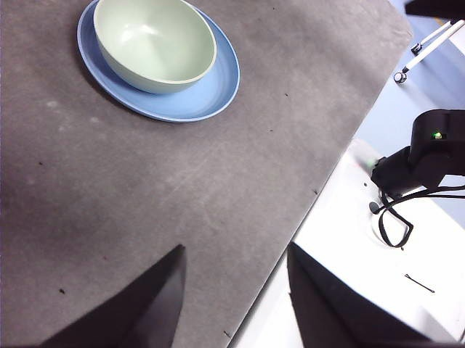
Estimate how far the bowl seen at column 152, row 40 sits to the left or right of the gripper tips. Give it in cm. 11.4 centimeters left
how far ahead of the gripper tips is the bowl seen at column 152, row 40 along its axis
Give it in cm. 36.7 centimeters
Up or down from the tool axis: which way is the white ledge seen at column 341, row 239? down
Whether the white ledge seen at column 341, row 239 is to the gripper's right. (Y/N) Y
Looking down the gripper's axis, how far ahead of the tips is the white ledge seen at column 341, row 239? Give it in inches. 11.2 inches
